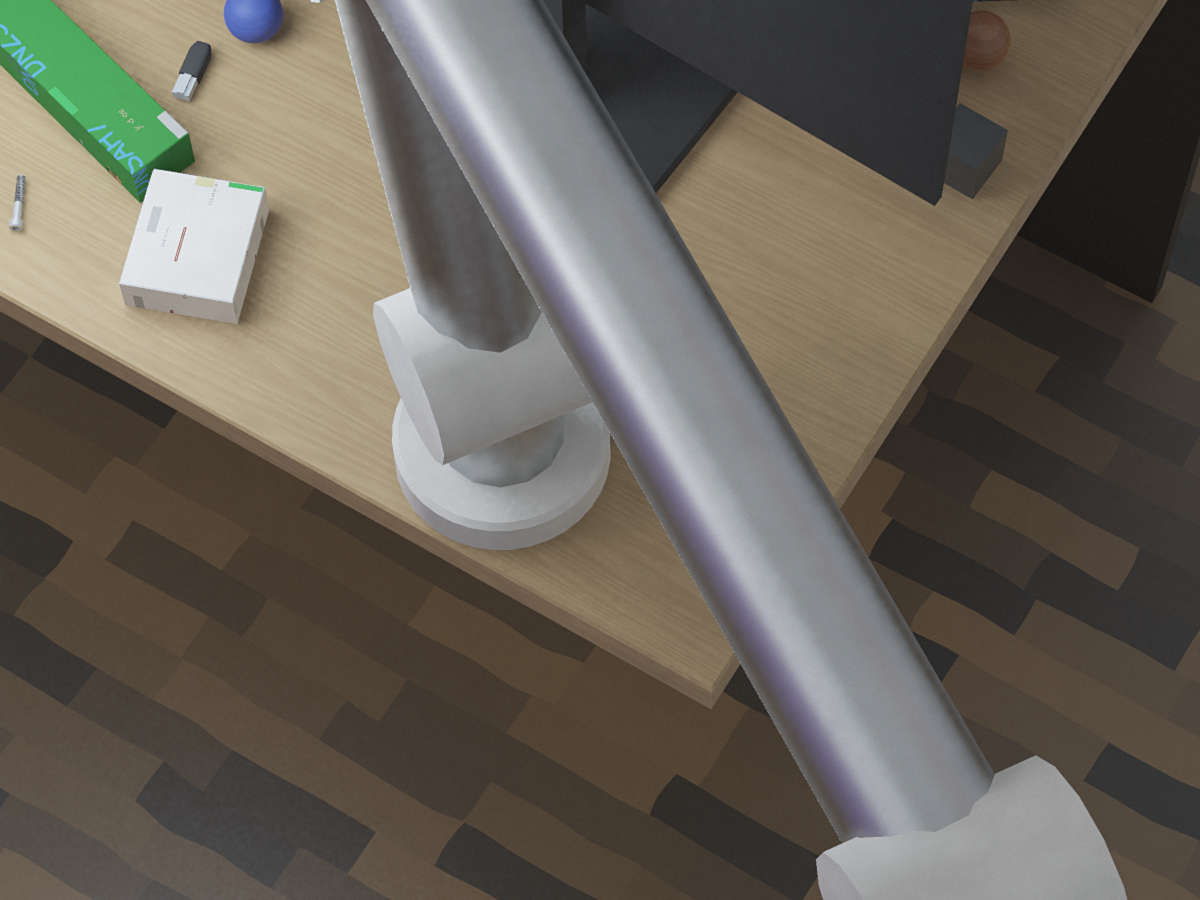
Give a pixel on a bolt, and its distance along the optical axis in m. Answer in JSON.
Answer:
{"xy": [18, 205], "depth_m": 2.174}

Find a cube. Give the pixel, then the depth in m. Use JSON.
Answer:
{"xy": [973, 151], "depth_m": 2.152}

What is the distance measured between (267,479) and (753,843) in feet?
1.72

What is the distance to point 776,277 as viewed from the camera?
2.15 meters

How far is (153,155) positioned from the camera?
7.075 ft

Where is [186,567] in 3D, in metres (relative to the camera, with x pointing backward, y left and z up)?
(-2.810, 0.349, -0.099)

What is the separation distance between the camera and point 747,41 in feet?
6.70

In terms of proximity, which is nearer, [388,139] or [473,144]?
[473,144]

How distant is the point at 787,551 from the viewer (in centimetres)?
156.8

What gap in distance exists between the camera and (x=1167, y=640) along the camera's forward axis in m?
2.77

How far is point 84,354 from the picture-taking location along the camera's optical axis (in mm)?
2157

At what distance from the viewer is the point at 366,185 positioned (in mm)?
2187

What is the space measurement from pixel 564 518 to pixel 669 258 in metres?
0.45

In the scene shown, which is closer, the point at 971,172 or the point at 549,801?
the point at 971,172

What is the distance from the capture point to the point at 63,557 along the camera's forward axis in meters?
2.82

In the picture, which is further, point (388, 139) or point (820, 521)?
point (388, 139)

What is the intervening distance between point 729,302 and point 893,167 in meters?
0.16

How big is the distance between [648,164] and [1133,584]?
80.0cm

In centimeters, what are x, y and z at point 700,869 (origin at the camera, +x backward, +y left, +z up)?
(-268.5, -8.1, -33.8)
